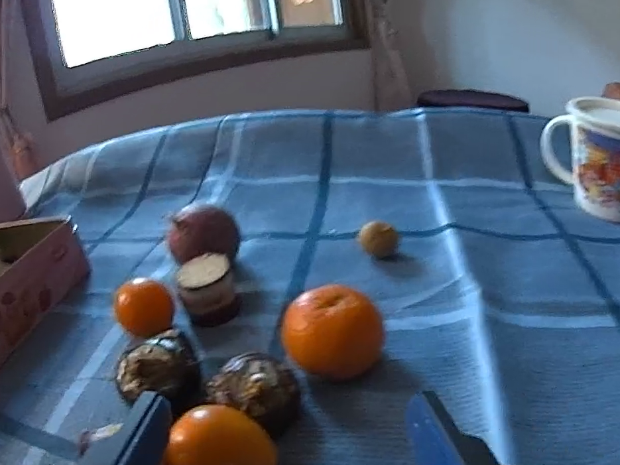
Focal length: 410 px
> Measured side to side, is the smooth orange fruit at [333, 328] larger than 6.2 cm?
no
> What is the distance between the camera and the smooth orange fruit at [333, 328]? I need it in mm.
171
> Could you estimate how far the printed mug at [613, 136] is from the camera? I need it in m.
0.231
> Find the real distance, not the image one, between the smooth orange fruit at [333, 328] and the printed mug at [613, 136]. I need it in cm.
29.0
